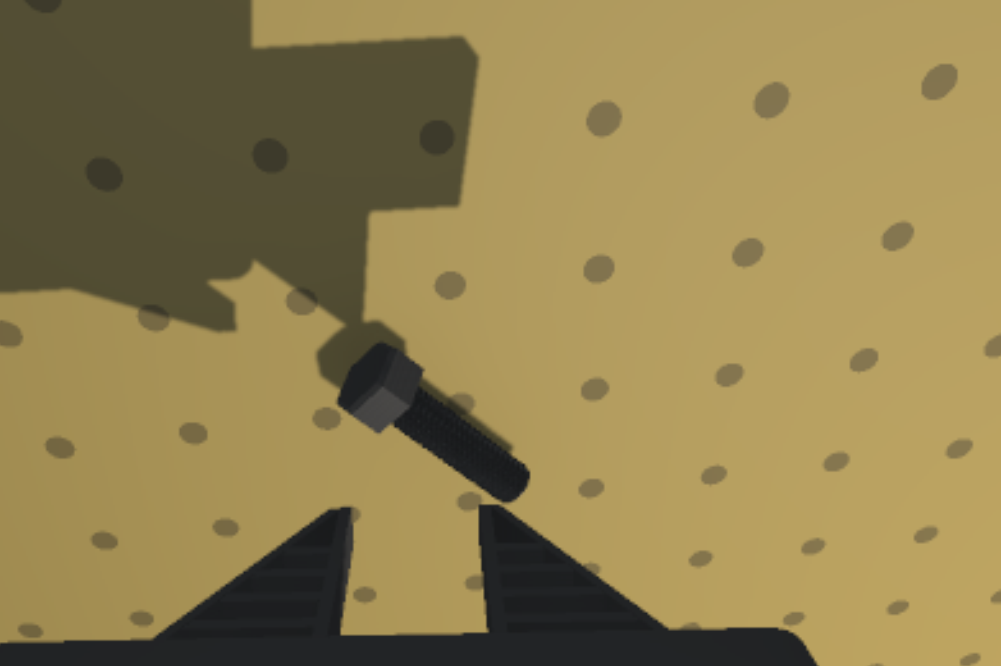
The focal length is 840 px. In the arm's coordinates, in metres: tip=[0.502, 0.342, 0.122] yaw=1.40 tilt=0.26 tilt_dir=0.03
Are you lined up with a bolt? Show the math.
Bolt: at (398, 400)
Where the gripper would land: (408, 405)
Offset right in the image ≈ -0.001 m
Offset up in the image ≈ 0.002 m
Image right, in the arm's axes = (cos(yaw), sin(yaw)) = (cos(1.40), sin(1.40)) = (0.170, 0.985)
Image up, in the arm's axes = (-sin(yaw), cos(yaw)) = (-0.985, 0.170)
Move = offset right * image right + offset up * image up = -0.001 * (0.170, 0.985) + 0.002 * (-0.985, 0.170) = (-0.002, -0.001) m
New position = tip + move = (0.502, 0.342) + (-0.002, -0.001) = (0.500, 0.341) m
Distance to move = sqrt((-0.002)^2 + (-0.001)^2) = 0.002 m
Lined up (within 0.02 m)? 0.002 < 0.02, so yes
